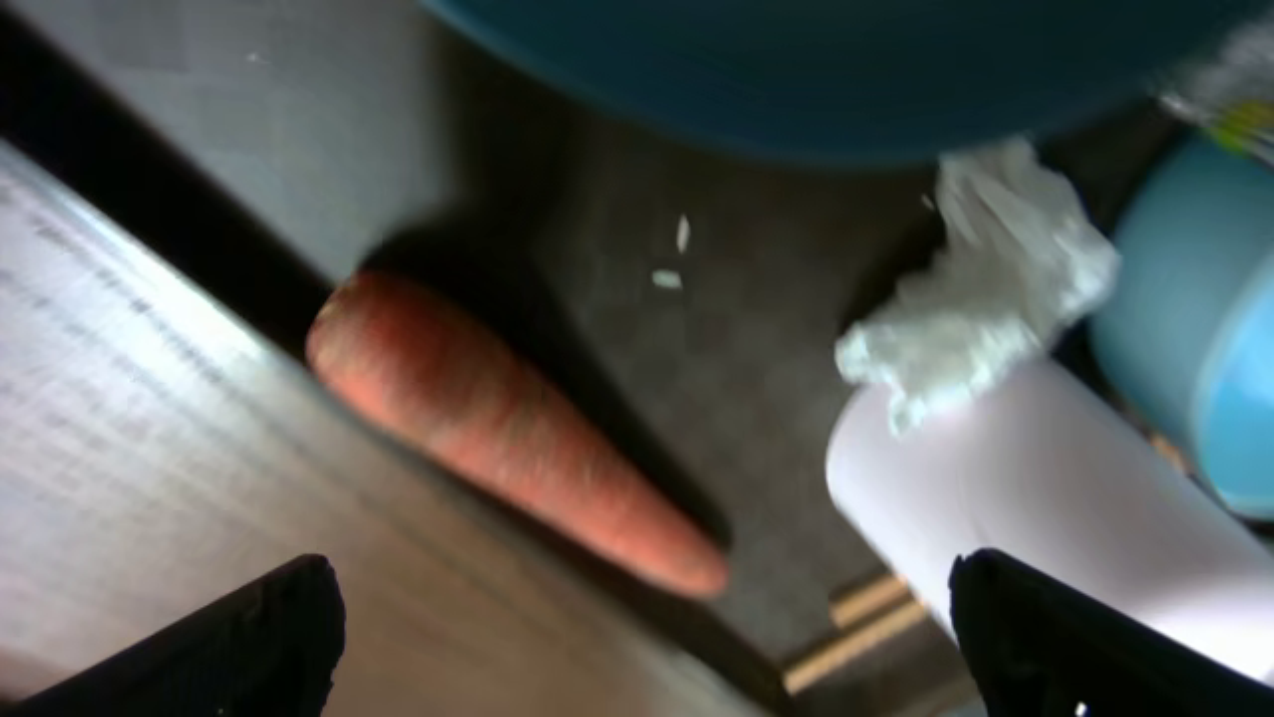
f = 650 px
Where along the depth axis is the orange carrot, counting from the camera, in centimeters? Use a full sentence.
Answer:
Looking through the camera, the orange carrot is about 12.1 cm away.
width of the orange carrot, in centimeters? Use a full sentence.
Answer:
The breadth of the orange carrot is about 2.7 cm.
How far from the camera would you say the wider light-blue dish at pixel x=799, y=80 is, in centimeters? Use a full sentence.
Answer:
The wider light-blue dish at pixel x=799, y=80 has a depth from the camera of 9.8 cm.
